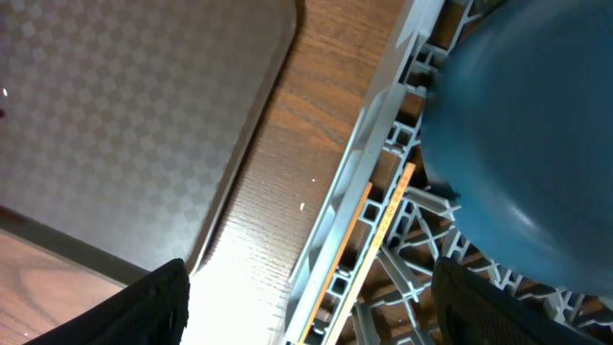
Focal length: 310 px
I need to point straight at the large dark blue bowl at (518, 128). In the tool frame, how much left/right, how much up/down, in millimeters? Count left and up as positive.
[-116, 23]
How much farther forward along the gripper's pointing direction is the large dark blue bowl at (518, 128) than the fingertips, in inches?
3.5
